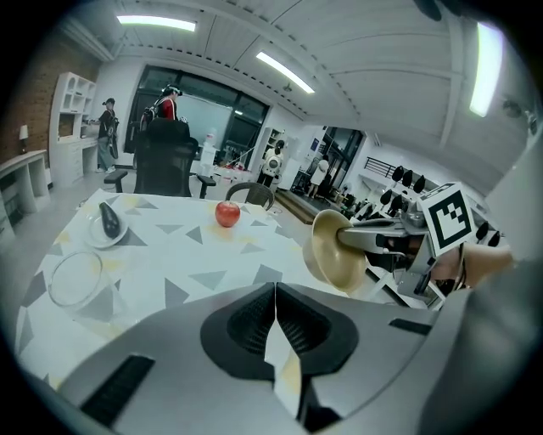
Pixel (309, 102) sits 2599 mm from the camera.
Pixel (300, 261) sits 374 mm from the camera.
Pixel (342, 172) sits 5474 mm from the camera.
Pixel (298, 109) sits 3171 mm from the camera.
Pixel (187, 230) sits 308 mm from the camera.
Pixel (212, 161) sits 2801 mm from the camera.
